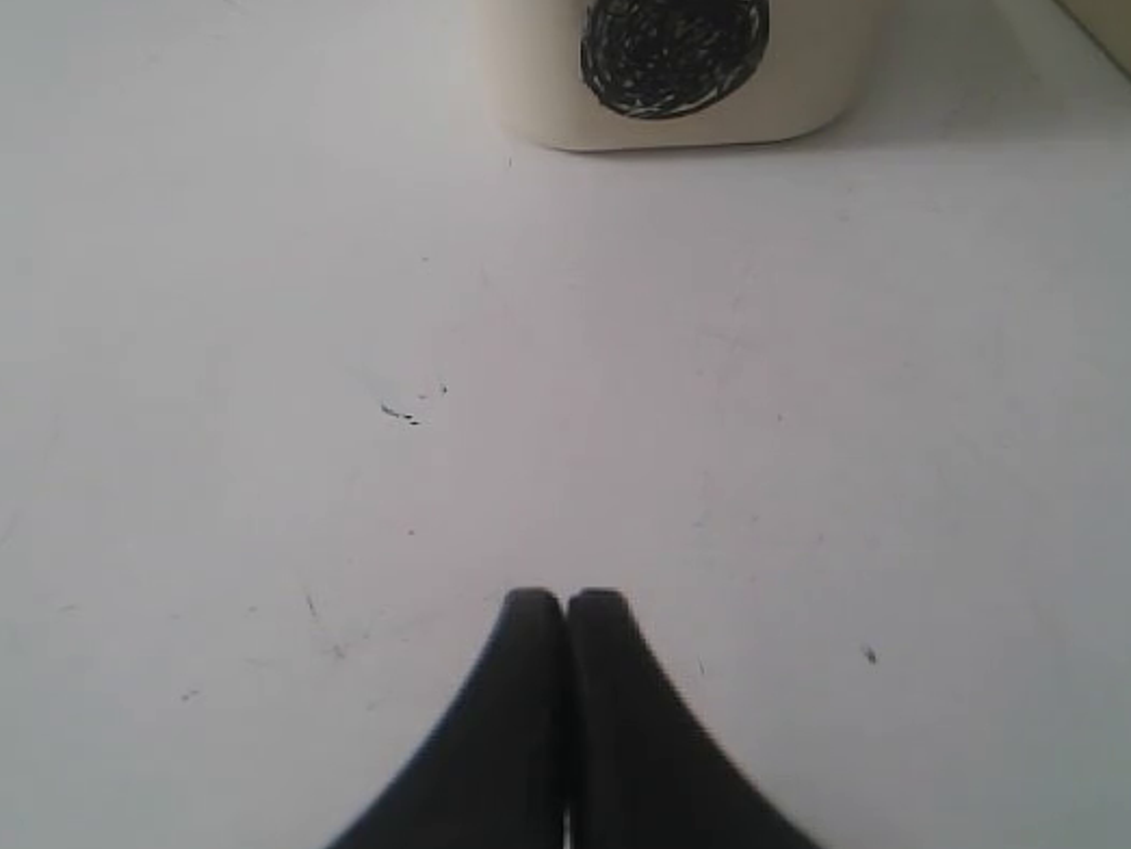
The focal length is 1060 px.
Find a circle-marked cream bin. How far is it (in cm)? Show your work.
Position in the image: (685, 31)
Edges: (475, 30), (876, 30)
Size in pixels = 876 - 475 = 401 px
Physical size ≈ 15.1 cm
Depth = focal length · physical size / size in pixels = 1060 · 15.1 / 401 = 39.9 cm
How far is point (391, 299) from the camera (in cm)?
36.6
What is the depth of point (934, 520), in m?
0.29
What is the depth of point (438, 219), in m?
0.40
